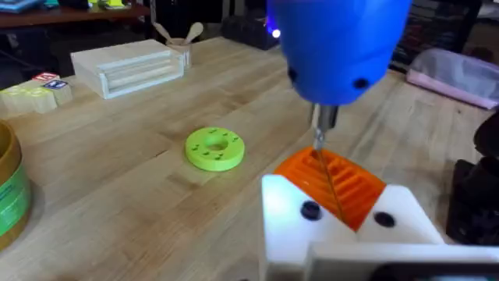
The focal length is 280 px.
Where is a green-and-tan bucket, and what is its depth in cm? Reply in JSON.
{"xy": [14, 182], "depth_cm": 26.9}
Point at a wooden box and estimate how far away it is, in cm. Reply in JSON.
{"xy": [118, 69], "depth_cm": 55.6}
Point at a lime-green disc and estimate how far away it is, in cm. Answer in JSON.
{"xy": [214, 144], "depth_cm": 45.3}
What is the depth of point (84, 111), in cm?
49.7
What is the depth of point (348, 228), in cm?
10.6
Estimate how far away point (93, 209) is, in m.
0.34
